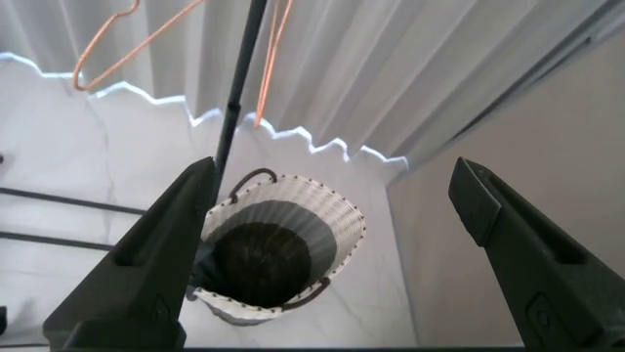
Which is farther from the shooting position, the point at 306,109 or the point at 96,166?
the point at 306,109

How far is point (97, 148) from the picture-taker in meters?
1.188

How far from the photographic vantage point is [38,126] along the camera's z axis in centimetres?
114.6

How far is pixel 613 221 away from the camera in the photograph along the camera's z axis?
79.5 centimetres

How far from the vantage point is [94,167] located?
1.151 m

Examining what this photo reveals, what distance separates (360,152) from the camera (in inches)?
66.06

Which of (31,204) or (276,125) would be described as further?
(276,125)

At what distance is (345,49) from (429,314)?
1085 mm

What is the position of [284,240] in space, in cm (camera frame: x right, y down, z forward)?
(-9.4, 22.8, 115.1)

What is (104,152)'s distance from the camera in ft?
3.914

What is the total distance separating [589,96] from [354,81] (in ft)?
2.436

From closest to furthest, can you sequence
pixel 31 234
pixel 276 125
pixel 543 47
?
pixel 31 234, pixel 543 47, pixel 276 125

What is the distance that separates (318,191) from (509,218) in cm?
78.9

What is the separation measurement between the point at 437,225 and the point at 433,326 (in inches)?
15.53

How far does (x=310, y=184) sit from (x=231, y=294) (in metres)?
0.505

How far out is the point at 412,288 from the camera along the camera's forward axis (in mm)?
1347

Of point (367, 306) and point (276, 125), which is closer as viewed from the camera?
point (367, 306)

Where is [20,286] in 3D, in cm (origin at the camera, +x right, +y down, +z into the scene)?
(-85.2, 31.7, 90.4)

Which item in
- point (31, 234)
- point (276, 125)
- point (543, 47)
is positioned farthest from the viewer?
point (276, 125)

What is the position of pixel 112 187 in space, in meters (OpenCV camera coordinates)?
(-0.726, 0.035, 1.141)

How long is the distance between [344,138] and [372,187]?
287mm

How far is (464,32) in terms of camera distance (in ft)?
3.579

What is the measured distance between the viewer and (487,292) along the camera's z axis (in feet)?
3.467
